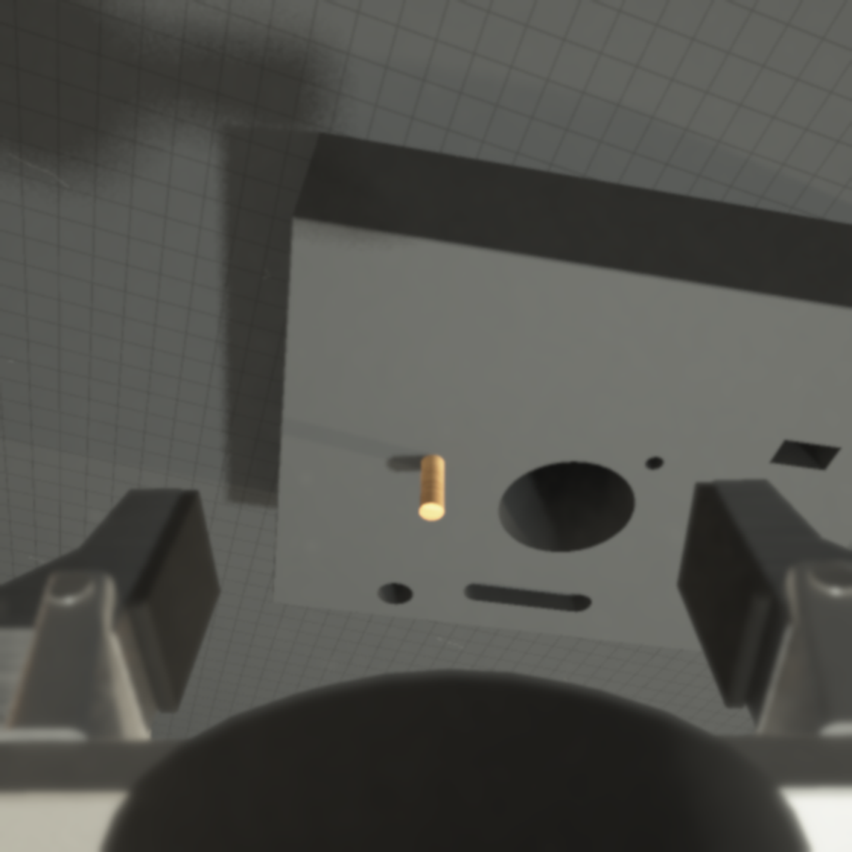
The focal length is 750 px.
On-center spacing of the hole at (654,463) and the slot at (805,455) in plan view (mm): 47
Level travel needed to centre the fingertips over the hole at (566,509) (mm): 119
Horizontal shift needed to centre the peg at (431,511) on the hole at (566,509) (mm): 51
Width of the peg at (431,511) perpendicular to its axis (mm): 7
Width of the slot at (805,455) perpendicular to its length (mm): 10
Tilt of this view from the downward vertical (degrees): 42
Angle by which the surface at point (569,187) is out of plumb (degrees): 0
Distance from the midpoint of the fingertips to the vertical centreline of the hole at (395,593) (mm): 163
